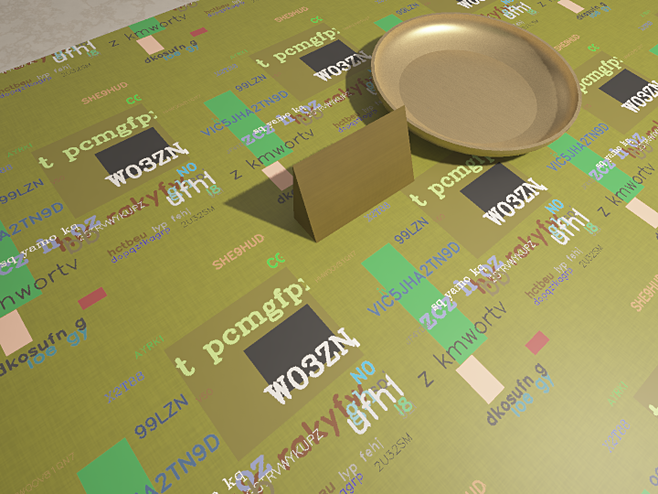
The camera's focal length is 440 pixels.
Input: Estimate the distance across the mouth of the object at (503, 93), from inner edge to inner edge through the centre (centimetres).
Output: 25.8
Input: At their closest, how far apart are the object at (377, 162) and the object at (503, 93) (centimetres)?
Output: 3.0
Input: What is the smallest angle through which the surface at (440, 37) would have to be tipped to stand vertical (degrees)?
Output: 65
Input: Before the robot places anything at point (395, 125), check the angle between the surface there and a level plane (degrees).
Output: 64
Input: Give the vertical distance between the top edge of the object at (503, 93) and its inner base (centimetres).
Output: 3.1
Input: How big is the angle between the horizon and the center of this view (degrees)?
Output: 58
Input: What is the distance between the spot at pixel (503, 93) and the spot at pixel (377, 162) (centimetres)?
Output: 25.0
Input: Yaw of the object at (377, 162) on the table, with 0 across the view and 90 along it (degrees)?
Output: 38
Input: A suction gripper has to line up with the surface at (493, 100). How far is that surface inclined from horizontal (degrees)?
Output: 0
